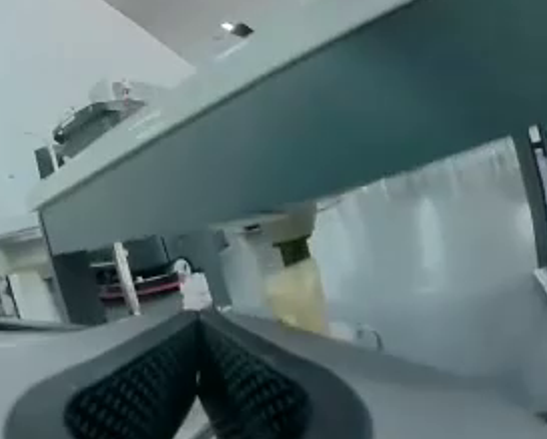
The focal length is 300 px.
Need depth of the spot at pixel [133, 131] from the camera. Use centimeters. The spot at pixel [133, 131] sits about 24 centimeters away.
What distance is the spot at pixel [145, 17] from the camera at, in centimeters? Somewhere near 602 centimeters.
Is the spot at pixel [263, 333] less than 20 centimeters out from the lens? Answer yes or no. yes
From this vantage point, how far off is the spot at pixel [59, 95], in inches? 87 inches.
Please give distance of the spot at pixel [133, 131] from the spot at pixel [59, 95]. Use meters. They're about 2.88 meters apart.
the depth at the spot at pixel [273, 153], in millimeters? Maybe 195 millimeters.
